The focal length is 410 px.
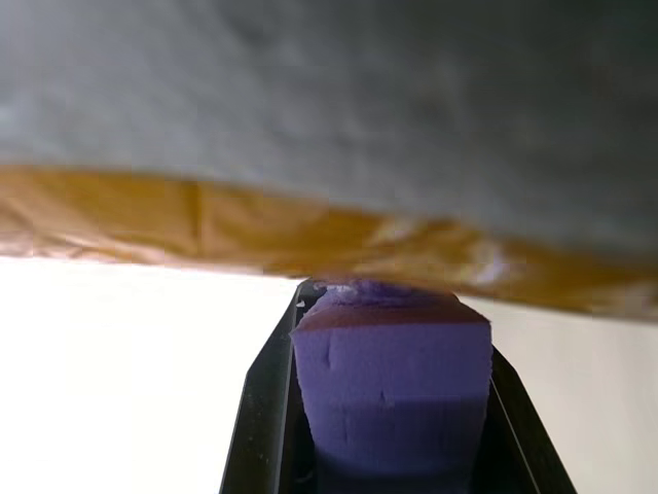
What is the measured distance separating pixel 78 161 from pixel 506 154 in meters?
0.049

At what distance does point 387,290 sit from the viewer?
0.063 meters

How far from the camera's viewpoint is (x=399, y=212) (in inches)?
1.89

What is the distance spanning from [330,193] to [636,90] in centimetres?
3.1

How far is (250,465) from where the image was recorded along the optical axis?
0.181 feet

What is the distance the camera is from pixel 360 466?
0.060m

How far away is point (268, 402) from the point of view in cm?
6.3

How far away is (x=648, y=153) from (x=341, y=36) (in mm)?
33

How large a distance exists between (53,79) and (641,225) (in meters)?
0.066

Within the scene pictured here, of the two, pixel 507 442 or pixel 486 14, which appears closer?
pixel 486 14

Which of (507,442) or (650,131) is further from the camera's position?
(507,442)

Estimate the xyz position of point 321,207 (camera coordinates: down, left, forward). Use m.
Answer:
(-0.005, 0.001, 0.050)

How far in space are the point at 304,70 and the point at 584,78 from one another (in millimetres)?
28

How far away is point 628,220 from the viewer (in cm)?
4.5

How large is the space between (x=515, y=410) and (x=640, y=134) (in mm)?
43

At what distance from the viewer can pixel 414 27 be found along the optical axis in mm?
40

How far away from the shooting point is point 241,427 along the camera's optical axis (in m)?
0.059

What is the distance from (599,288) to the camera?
0.063m

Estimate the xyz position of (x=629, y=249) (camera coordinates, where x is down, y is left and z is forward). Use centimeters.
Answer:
(0.0, -3.8, 5.0)

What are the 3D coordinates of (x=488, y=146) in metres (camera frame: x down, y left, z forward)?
(-0.010, -0.016, 0.041)
